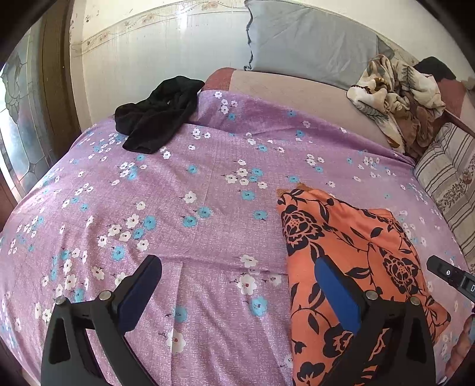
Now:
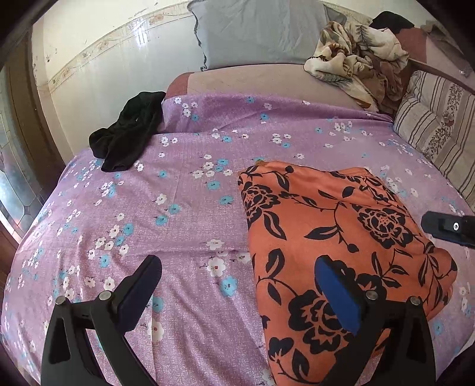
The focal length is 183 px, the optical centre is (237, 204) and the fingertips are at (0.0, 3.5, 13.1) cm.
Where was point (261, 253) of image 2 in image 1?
[304, 283]
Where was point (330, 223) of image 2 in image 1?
[364, 265]
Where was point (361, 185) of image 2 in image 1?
[388, 229]
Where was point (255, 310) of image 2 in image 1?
[282, 333]
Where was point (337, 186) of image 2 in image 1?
[367, 225]
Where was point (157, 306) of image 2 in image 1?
[180, 316]
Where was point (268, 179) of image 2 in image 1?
[312, 207]
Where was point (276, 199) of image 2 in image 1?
[321, 231]
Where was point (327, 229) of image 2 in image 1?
[362, 270]
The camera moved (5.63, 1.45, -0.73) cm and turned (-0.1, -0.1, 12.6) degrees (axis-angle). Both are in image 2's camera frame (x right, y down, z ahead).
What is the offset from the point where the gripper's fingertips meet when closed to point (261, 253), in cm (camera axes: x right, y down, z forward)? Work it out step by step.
Same point in image 1: (304, 283)
Lens distortion: too large to triangulate
Estimated depth ≈ 15.7 cm
Right of the camera = (x − centre x) × depth ÷ focal length = (261 − 237) × 15.7 ÷ 183 = 2.1 cm
Down from the camera = (y − centre y) × depth ÷ focal length = (253 − 204) × 15.7 ÷ 183 = 4.2 cm
Offset = (right, down, depth) − fingertips = (2.1, 4.2, 15.7) − (0.0, 3.5, 13.1) = (2.1, 0.7, 2.6) cm
Is that point where the fingertips would close? no
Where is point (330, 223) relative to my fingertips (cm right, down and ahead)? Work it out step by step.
Same point in image 1: (364, 265)
Lens distortion: too large to triangulate
Estimated depth ≈ 15.9 cm
Right of the camera ≈ 9.0 cm
Down from the camera ≈ 1.8 cm
Offset = (right, down, depth) − fingertips = (9.0, 1.8, 15.9) − (0.0, 3.5, 13.1) = (9.0, -1.7, 2.8) cm
Is that point where the fingertips would close? no
